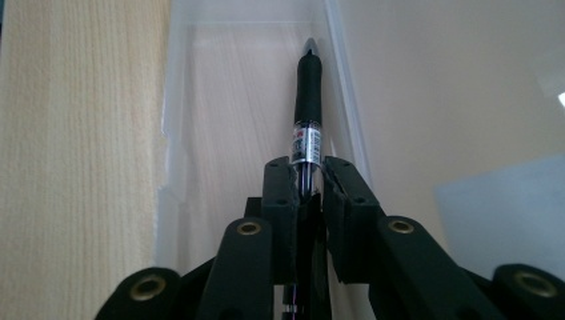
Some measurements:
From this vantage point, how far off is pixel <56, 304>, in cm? 10 cm
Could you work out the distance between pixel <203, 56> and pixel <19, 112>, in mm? 85 mm
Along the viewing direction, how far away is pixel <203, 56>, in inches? 6 in
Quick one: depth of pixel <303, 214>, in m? 0.09 m
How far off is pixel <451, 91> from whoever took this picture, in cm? 15 cm
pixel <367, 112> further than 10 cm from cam yes
